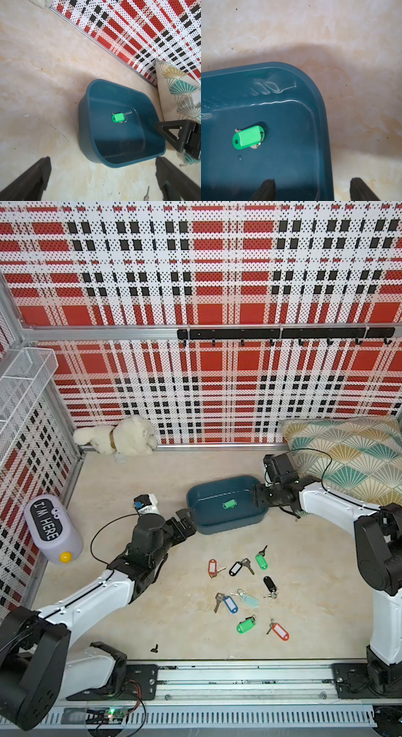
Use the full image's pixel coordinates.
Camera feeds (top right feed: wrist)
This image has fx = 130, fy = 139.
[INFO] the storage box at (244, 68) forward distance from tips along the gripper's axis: 63 millimeters
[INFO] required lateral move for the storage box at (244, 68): left
